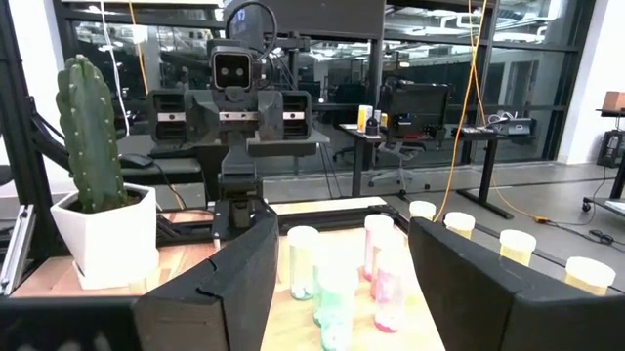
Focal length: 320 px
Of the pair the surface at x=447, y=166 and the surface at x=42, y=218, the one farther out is the surface at x=447, y=166.
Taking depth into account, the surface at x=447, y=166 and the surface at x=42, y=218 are 14.1 ft apart.
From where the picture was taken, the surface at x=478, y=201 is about 10.6 ft away.
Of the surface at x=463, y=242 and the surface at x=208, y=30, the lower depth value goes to the surface at x=463, y=242.
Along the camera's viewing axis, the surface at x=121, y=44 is 10.9 ft out.
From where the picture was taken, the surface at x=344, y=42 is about 11.9 ft away.
